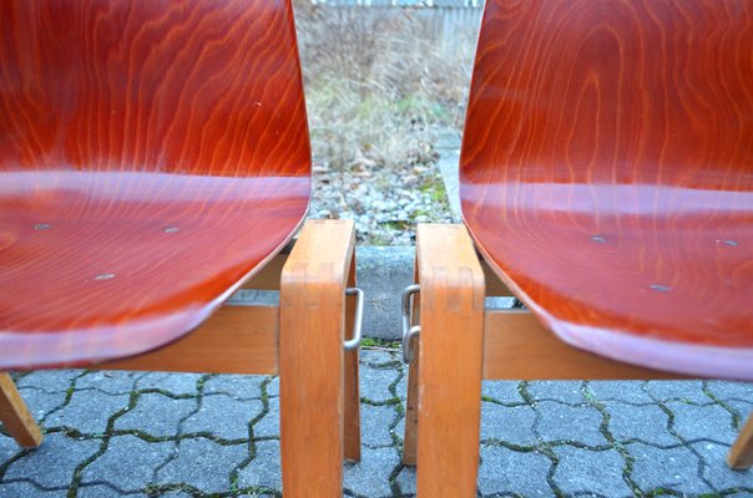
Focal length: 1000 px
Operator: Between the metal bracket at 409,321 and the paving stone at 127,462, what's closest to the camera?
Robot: metal bracket
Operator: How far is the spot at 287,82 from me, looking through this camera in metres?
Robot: 1.39
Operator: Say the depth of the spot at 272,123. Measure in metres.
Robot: 1.40
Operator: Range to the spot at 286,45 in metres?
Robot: 1.38
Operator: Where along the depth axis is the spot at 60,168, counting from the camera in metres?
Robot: 1.41
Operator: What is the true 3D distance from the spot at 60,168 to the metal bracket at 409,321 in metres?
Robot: 0.54
